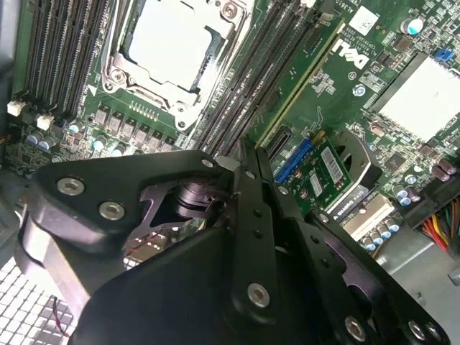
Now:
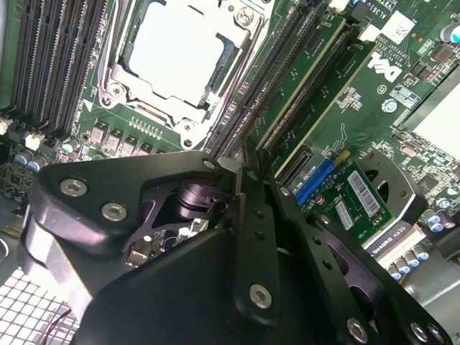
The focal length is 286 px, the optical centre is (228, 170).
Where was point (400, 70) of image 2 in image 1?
[367, 59]
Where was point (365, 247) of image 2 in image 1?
[331, 210]
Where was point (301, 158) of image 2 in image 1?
[282, 137]
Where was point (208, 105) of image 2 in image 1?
[199, 89]
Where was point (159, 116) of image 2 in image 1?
[155, 100]
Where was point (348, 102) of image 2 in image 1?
[322, 87]
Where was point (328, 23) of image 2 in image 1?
[301, 16]
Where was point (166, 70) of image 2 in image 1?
[161, 58]
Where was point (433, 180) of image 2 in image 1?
[401, 158]
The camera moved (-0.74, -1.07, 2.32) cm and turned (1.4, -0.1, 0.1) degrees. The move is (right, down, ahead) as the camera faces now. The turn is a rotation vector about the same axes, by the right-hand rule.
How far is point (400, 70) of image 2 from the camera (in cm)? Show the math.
In image 1: (367, 59)
Lens distortion: small
With the camera's turn undone = (367, 59) rotated by (-1.4, 0.1, -0.1) degrees = (366, 67)
Disparity in x = 366 - 400 = -34 px
Pixels from centre = 366 - 228 = 138 px
Depth = (focal length · move right - pixels from centre · move ahead) / disparity = (286 · (-0.74) - 138 · 2.32) / (-34) = (-211.64 - 320.16) / (-34) = -531.8 / (-34) = 15.6 cm
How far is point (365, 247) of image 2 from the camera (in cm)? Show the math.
In image 1: (331, 210)
Lens distortion: small
With the camera's turn undone = (331, 210) rotated by (-1.4, 0.1, -0.1) degrees = (332, 217)
Disparity in x = 332 - 365 = -33 px
Pixels from centre = 332 - 228 = 104 px
Depth = (focal length · move right - pixels from centre · move ahead) / disparity = (286 · (-0.74) - 104 · 2.32) / (-33) = (-211.64 - 241.28) / (-33) = -452.92 / (-33) = 13.7 cm
